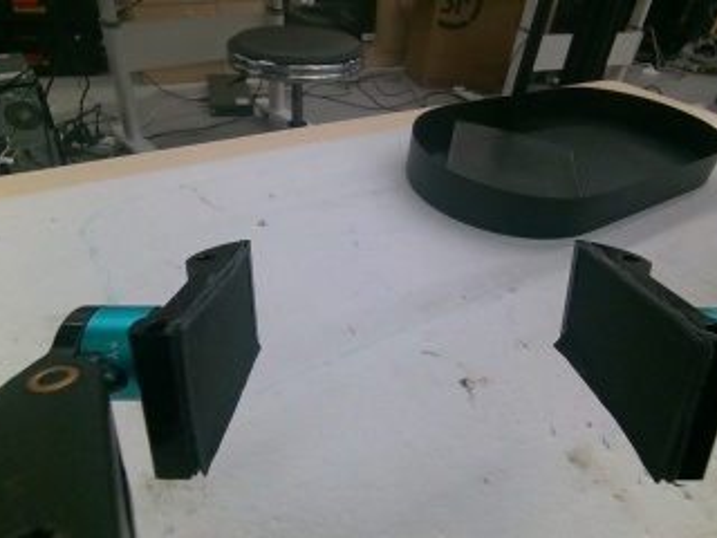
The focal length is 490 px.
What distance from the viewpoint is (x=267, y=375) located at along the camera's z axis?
0.203 m

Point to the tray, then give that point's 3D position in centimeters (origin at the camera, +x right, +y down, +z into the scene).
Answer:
[563, 202], at (12.3, -4.0, 28.9)

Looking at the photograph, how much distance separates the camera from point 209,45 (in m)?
1.653

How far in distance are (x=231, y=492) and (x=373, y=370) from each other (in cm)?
7.4

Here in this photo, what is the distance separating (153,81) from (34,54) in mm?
480

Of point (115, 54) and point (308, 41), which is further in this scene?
point (115, 54)

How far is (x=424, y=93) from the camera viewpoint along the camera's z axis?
252.6 centimetres

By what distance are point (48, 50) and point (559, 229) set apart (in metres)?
2.458

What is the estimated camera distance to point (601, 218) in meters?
0.314

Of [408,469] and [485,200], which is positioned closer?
[408,469]

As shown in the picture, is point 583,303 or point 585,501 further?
point 585,501

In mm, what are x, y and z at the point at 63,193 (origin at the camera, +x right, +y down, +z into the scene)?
(-184, -47, 304)

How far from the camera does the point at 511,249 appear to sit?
293 millimetres

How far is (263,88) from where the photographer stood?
211.3 cm

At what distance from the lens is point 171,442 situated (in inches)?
2.99

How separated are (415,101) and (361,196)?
7.266ft

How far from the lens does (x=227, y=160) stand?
35.6cm

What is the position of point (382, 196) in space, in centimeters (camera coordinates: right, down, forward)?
(1.6, -5.0, 33.2)
